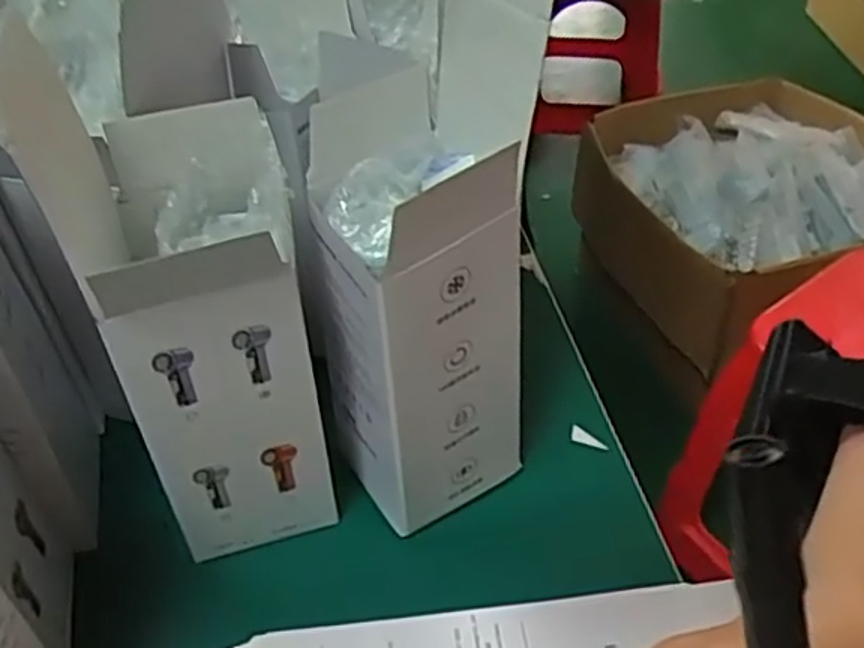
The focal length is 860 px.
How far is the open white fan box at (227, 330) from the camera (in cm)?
36.6
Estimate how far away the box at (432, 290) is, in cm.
38.3
